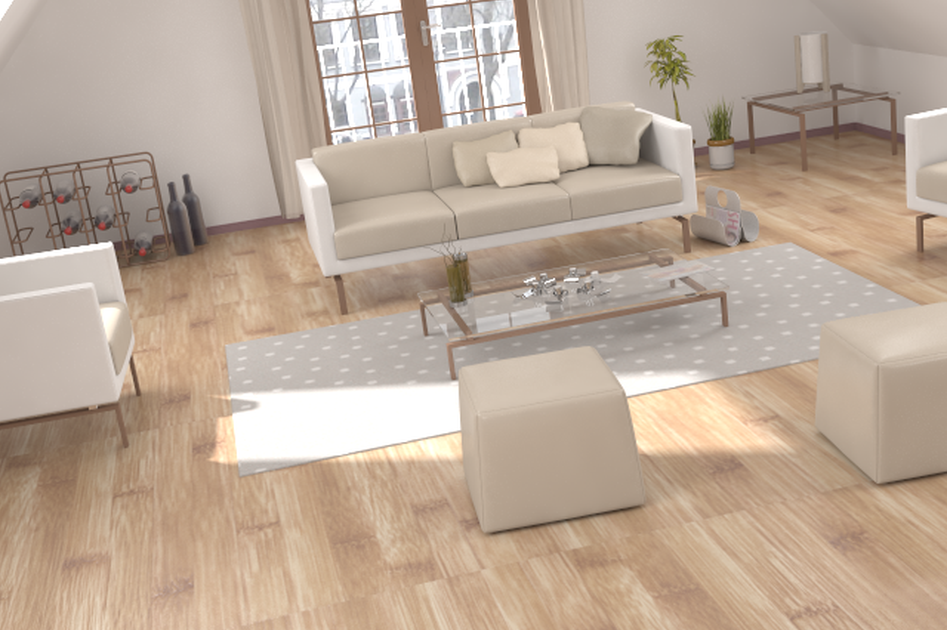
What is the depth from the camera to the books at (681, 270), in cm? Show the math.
Edges: (650, 278), (705, 262)
Physical size parallel to the image plane ≈ 24.3 cm
Apparent size = √((705 − 650)² + (278 − 262)²) = 57 px
Focal length ≈ 1310 px
Distance from the camera = focal length × physical size / apparent size = 1310 × 24.3 / 57 = 558.5 cm
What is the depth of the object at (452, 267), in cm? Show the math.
Edges: (444, 233), (466, 299)
Physical size parallel to the image plane ≈ 29.0 cm
Apparent size = √((466 − 444)² + (299 − 233)²) = 70 px
Distance from the camera = focal length × physical size / apparent size = 1310 × 29.0 / 70 = 542.7 cm
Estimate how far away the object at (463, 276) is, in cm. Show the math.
Edges: (459, 254), (463, 299)
Physical size parallel to the image plane ≈ 19.2 cm
Apparent size = √((463 − 459)² + (299 − 254)²) = 45 px
Distance from the camera = focal length × physical size / apparent size = 1310 × 19.2 / 45 = 558.9 cm
